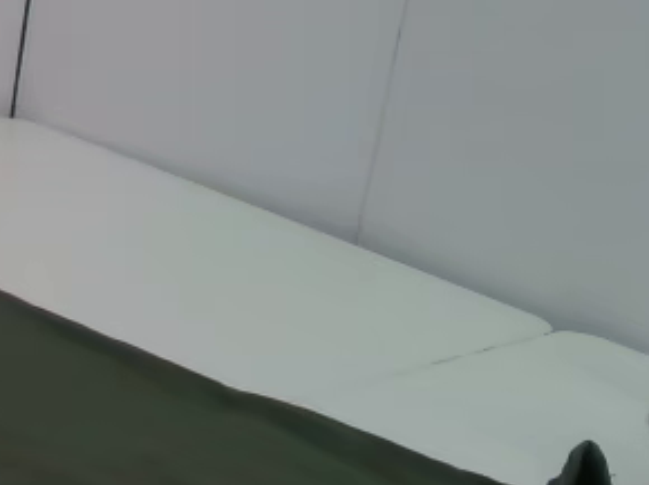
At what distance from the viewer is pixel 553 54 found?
92.8 cm

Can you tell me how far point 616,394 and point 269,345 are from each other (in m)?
0.21

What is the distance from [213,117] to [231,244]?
17.5cm

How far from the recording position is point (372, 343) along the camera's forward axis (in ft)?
2.67

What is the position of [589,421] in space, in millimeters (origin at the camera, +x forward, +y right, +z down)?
(752, 148, 100)

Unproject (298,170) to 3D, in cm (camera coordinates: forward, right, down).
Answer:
(106.0, -2.0, -5.6)

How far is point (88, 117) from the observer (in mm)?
1174

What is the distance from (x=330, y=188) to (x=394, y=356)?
278 millimetres

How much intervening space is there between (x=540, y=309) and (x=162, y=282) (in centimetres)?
27.9

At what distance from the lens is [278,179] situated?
1.07m

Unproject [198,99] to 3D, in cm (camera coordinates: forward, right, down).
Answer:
(110.6, -10.1, -11.5)

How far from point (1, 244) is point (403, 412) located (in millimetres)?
288

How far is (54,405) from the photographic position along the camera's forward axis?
62.1 centimetres

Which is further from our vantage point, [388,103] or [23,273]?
[388,103]

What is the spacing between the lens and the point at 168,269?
2.846ft

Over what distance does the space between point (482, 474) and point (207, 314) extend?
22.9cm

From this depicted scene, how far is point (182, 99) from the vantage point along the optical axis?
1115 mm

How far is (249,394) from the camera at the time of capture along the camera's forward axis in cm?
67.2

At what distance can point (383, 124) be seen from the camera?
3.321 ft

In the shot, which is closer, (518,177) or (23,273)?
(23,273)
